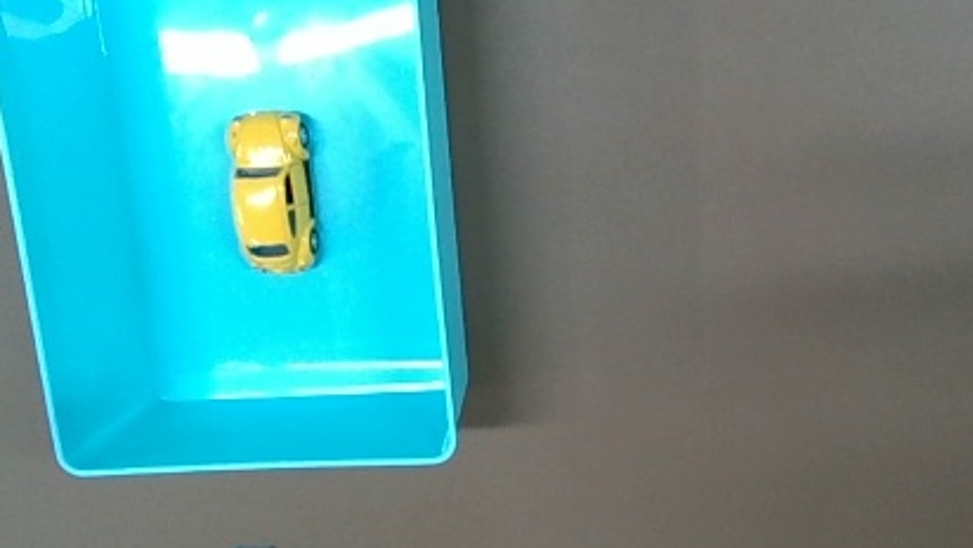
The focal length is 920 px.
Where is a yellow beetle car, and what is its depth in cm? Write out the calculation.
Location: (275, 218)
Opposite edges: (265, 111), (280, 273)
Apparent span = sqrt((280 - 265)^2 + (273 - 111)^2) = 163 px
Physical span ≈ 10.3 cm
Distance from the camera = focal length * physical span / apparent span = 920 * 10.3 / 163 = 58.1 cm
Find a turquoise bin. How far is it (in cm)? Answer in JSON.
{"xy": [138, 22], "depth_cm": 58.7}
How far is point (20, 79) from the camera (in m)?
0.518
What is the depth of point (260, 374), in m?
0.634
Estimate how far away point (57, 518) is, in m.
0.655
